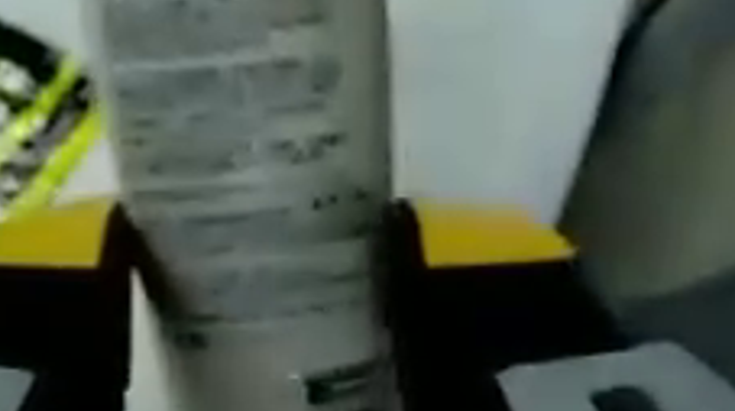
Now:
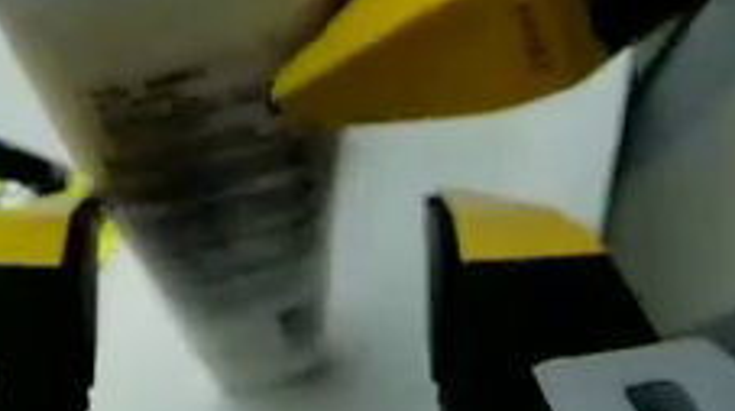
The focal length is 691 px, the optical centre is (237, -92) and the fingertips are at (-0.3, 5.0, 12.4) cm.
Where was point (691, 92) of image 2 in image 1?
[677, 60]
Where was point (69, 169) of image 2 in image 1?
[63, 53]
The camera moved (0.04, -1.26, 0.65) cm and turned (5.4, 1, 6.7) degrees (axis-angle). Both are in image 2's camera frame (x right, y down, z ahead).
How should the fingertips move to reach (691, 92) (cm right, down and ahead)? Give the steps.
In image 1: (677, 60)
Lens distortion: too large to triangulate
Depth ≈ 25.4 cm
Right of the camera ≈ 20.4 cm
Down from the camera ≈ 8.3 cm
From the fingertips = (right, down, depth) - fingertips = (20.4, 8.3, 25.4) - (-0.3, 5.0, 12.4) = (20.7, 3.3, 13.0) cm
Between the fingers? no
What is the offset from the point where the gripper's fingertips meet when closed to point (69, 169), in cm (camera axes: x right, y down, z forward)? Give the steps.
In image 1: (63, 53)
Lens distortion: too large to triangulate
Depth ≈ 27.2 cm
Right of the camera ≈ -7.1 cm
Down from the camera ≈ 11.1 cm
From the fingertips = (right, down, depth) - fingertips = (-7.1, 11.1, 27.2) - (-0.3, 5.0, 12.4) = (-6.8, 6.1, 14.8) cm
Between the fingers? no
